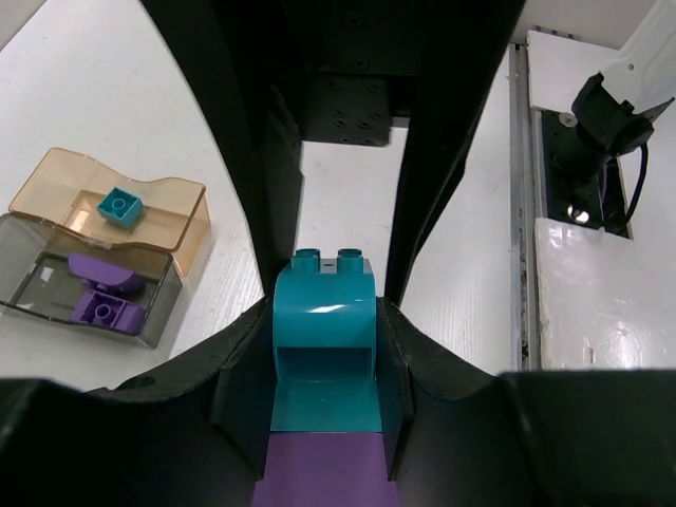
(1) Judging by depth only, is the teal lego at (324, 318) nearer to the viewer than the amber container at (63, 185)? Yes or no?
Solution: Yes
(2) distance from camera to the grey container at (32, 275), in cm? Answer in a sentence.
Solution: The distance from the camera to the grey container at (32, 275) is 40.8 cm.
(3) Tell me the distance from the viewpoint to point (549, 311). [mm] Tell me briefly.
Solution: The distance from the camera to point (549, 311) is 469 mm.
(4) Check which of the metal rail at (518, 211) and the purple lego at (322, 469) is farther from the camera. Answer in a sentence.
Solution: In terms of distance to the camera, between the metal rail at (518, 211) and the purple lego at (322, 469) the larger belongs to the metal rail.
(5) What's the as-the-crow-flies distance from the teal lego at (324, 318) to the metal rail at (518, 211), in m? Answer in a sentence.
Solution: The straight-line distance between the teal lego at (324, 318) and the metal rail at (518, 211) is 0.475 m.
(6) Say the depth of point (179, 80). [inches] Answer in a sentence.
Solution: The estimated depth of point (179, 80) from the camera is 21.8 in.
